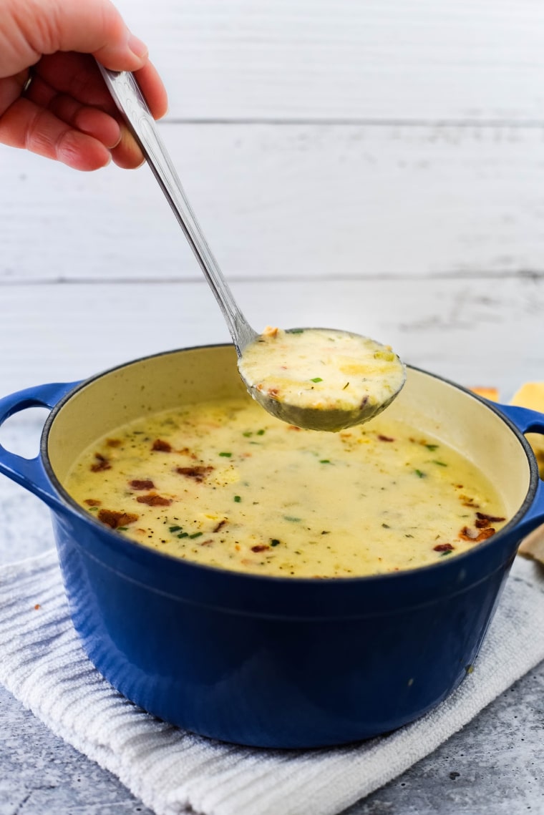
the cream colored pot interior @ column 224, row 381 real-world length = 245 millimetres.
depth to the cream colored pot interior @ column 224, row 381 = 770 millimetres.
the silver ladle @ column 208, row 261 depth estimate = 662 millimetres.
